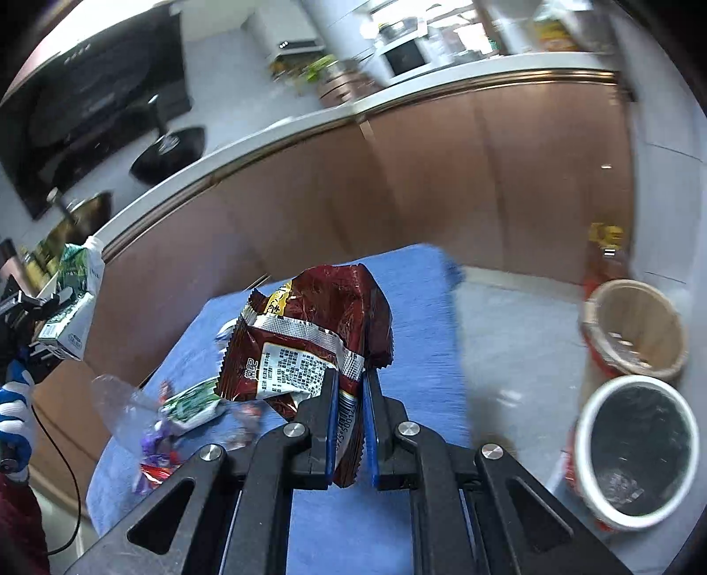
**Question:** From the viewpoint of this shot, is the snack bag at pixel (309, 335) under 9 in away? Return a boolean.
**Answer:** True

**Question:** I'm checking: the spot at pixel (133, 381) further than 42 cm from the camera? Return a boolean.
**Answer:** True

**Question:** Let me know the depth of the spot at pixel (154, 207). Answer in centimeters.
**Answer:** 49.9

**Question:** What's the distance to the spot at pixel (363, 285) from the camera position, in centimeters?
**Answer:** 11.8

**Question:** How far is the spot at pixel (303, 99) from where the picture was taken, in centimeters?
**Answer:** 119.4

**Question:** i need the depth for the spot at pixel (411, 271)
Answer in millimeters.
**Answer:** 389

